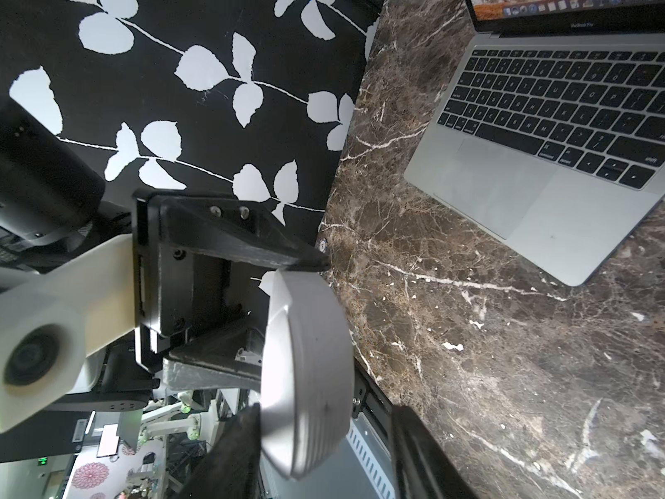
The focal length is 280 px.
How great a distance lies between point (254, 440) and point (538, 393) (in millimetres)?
330

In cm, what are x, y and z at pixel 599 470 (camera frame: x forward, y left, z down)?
(24.9, -23.3, 18.1)

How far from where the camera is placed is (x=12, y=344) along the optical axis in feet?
0.269

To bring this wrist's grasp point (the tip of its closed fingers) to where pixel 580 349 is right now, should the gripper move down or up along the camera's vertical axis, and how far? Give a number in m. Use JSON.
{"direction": "down", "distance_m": 0.036}

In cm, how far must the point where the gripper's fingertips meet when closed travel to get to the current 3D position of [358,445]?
48.7

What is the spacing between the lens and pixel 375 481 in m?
0.449

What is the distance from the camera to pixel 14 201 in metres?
0.138

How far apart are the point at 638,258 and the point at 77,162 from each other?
437 millimetres

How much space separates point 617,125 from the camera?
27.9cm

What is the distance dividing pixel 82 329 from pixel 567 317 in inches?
15.04

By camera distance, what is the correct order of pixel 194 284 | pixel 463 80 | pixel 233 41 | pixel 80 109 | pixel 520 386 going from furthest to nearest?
pixel 233 41, pixel 80 109, pixel 463 80, pixel 520 386, pixel 194 284

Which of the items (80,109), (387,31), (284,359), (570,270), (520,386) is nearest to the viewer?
(284,359)

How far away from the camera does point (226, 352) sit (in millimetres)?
168

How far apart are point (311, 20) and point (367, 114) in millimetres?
242

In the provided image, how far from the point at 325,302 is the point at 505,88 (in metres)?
0.415

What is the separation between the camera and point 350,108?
756mm

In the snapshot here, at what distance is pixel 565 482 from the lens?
10.45 inches

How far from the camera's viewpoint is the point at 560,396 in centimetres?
28.0

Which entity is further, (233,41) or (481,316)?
(233,41)

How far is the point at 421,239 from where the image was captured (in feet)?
1.500

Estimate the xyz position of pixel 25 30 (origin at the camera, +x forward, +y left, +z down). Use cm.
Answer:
(45.0, 50.8, -33.7)

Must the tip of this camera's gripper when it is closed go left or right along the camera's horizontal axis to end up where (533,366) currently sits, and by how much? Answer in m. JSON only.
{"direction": "right", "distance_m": 0.216}

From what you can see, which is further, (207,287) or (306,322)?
(207,287)

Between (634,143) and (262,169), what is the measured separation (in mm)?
629

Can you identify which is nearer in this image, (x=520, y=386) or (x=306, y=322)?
(x=306, y=322)

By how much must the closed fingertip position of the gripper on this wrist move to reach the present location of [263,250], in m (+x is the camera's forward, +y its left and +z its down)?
(0.033, 0.029, -0.052)

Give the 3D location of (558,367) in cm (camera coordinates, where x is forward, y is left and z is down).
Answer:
(28.5, -22.5, 11.0)
